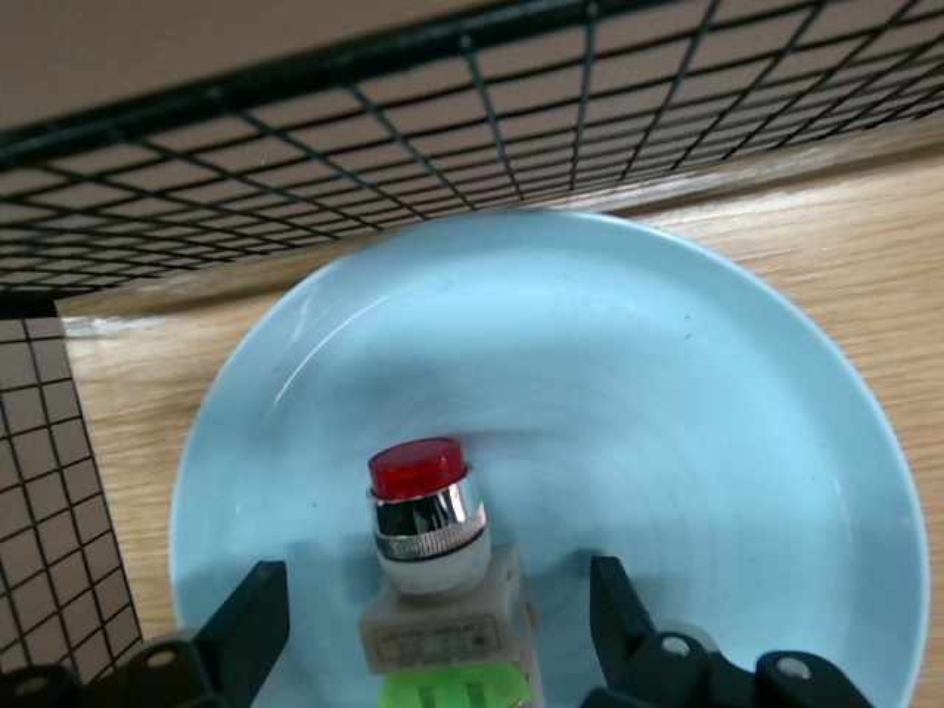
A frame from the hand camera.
How far must the end effector travel sideways and vertically to aim directly at the red button? I need it in centimeters. Just the number. Count left and down as positive. (+0.3, -3.9)
What distance lies between the plate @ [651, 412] and the tips of the gripper? I need it in centimeters. Just the number. 7.6
depth of the red button
I need it in centimeters. Just the number. 13.4
